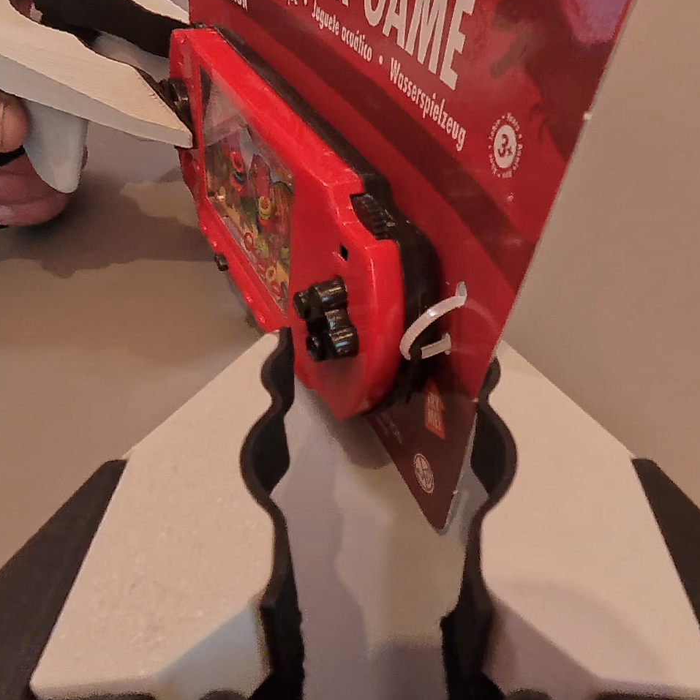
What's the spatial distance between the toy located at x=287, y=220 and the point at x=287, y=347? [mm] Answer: I get 40 millimetres.
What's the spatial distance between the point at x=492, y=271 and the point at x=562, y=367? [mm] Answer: I get 91 millimetres.
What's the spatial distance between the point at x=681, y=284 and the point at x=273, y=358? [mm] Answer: I get 147 millimetres.
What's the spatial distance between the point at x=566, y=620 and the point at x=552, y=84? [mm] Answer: I get 76 millimetres.
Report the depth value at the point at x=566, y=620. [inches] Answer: It's about 2.6 inches away.
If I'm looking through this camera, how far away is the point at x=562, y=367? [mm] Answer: Somewhere near 188 millimetres.
